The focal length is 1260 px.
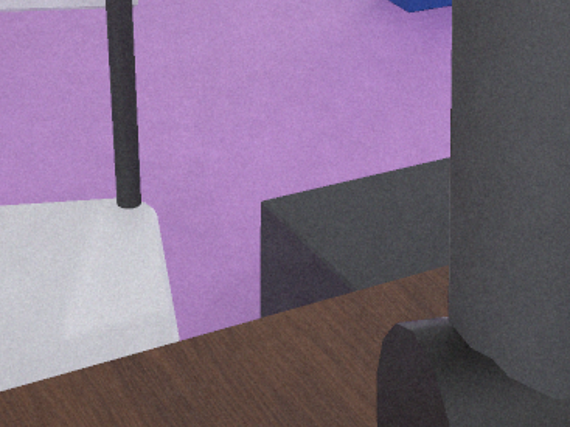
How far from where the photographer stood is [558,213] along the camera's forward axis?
0.411 meters

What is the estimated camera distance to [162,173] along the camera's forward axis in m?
2.534

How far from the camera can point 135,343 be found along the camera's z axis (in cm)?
122.9

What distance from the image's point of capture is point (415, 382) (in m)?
0.455

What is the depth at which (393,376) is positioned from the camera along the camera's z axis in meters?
0.482

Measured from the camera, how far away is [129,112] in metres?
1.405

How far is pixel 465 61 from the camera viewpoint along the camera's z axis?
16.48 inches
